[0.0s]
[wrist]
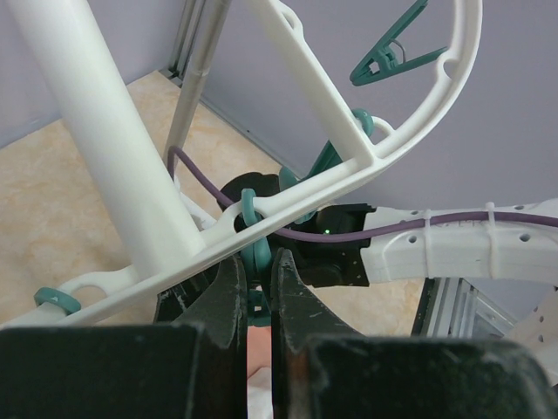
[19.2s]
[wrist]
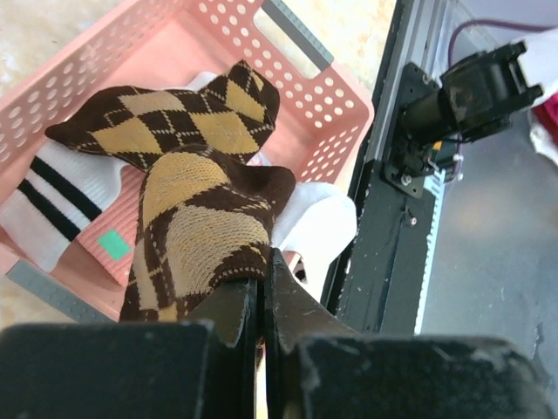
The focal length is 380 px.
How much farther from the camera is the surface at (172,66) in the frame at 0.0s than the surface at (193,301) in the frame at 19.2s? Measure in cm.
71.1 cm
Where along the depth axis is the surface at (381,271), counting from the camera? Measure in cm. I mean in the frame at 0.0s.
approximately 36.1 cm
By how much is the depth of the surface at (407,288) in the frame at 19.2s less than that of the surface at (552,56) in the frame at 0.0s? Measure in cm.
7.4 cm
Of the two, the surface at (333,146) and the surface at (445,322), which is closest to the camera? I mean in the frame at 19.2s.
the surface at (333,146)
